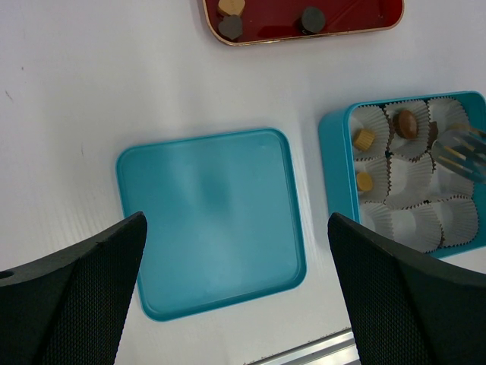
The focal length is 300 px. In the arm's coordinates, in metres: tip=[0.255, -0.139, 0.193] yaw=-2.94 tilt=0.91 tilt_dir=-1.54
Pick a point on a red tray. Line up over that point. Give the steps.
Red tray: at (270, 20)
Where the gripper would land: (202, 202)
Gap right in the image ≈ 0.073 m
Gap up in the image ≈ 0.201 m
Image right, in the arm's axes = (cos(yaw), sin(yaw)) = (cos(-2.94), sin(-2.94)) = (-0.980, -0.200)
Image up, in the arm's axes = (-sin(yaw), cos(yaw)) = (0.200, -0.980)
Move = gap right × image right + gap up × image up = 0.073 × (-0.980, -0.200) + 0.201 × (0.200, -0.980) = (-0.031, -0.212) m
Target = tip + move = (0.255, -0.139) + (-0.031, -0.212) = (0.224, -0.351) m
Distance to move = √((-0.031)² + (-0.212)²) = 0.214 m
Already lined up (within 0.02 m)? 0.214 ≥ 0.02, so no
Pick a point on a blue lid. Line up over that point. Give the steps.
Blue lid: at (215, 195)
Where the gripper would land: (202, 202)
Gap right in the image ≈ 0.014 m
Gap up in the image ≈ 0.007 m
Image right, in the arm's axes = (cos(yaw), sin(yaw)) = (cos(-2.94), sin(-2.94)) = (-0.980, -0.200)
Image up, in the arm's axes = (-sin(yaw), cos(yaw)) = (0.200, -0.980)
Move = gap right × image right + gap up × image up = 0.014 × (-0.980, -0.200) + 0.007 × (0.200, -0.980) = (-0.012, -0.010) m
Target = tip + move = (0.255, -0.139) + (-0.012, -0.010) = (0.243, -0.149) m
Distance to move = √((-0.012)² + (-0.010)²) = 0.016 m
Already lined up (within 0.02 m)? 0.016 < 0.02, so yes
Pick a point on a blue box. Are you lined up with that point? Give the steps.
Blue box: at (335, 137)
Where the gripper would land: (202, 202)
Gap right in the image ≈ 0.138 m
Gap up in the image ≈ 0.070 m
Image right, in the arm's axes = (cos(yaw), sin(yaw)) = (cos(-2.94), sin(-2.94)) = (-0.980, -0.200)
Image up, in the arm's axes = (-sin(yaw), cos(yaw)) = (0.200, -0.980)
Move = gap right × image right + gap up × image up = 0.138 × (-0.980, -0.200) + 0.070 × (0.200, -0.980) = (-0.121, -0.096) m
Target = tip + move = (0.255, -0.139) + (-0.121, -0.096) = (0.134, -0.235) m
Distance to move = √((-0.121)² + (-0.096)²) = 0.154 m
Lined up (within 0.02 m)? 0.154 ≥ 0.02, so no
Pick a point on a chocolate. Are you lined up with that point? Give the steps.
Chocolate: at (405, 125)
Where the gripper would land: (202, 202)
Gap right in the image ≈ 0.242 m
Gap up in the image ≈ 0.092 m
Image right, in the arm's axes = (cos(yaw), sin(yaw)) = (cos(-2.94), sin(-2.94)) = (-0.980, -0.200)
Image up, in the arm's axes = (-sin(yaw), cos(yaw)) = (0.200, -0.980)
Move = gap right × image right + gap up × image up = 0.242 × (-0.980, -0.200) + 0.092 × (0.200, -0.980) = (-0.219, -0.139) m
Target = tip + move = (0.255, -0.139) + (-0.219, -0.139) = (0.036, -0.278) m
Distance to move = √((-0.219)² + (-0.139)²) = 0.259 m
Lined up (within 0.02 m)? 0.259 ≥ 0.02, so no
